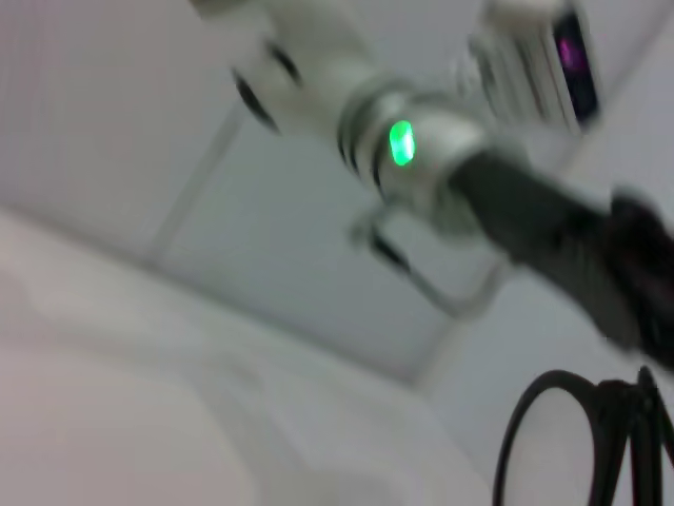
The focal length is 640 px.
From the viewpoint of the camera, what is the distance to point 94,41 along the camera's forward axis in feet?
1.951

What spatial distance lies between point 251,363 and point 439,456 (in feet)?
0.750

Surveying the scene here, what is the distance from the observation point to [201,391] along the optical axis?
0.553 meters

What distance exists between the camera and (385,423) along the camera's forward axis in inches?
28.01

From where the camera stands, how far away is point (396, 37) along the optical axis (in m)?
0.659

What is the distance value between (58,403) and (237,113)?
331mm

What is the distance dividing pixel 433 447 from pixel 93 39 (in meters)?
0.543

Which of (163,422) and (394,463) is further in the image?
(394,463)

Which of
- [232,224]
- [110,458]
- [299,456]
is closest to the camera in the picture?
[110,458]

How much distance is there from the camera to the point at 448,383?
77.6cm

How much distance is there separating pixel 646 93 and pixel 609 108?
0.041 metres

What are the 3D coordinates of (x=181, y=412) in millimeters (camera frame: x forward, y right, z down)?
(503, -127, 124)

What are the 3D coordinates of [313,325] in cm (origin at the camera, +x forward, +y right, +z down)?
(72.9, -3.5, 8.1)

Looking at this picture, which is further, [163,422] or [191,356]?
[191,356]

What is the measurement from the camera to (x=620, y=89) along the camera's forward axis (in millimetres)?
738

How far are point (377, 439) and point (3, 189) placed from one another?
1.444 ft

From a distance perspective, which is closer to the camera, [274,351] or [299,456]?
[299,456]

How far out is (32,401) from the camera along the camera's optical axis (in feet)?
1.363

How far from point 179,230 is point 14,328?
0.208 metres

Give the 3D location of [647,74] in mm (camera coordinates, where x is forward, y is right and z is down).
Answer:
(739, 347, -207)

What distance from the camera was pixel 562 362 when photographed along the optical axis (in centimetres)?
66.2

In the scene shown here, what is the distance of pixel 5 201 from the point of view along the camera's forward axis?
61.6 centimetres

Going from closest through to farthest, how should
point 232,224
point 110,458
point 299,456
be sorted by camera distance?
point 110,458 < point 299,456 < point 232,224
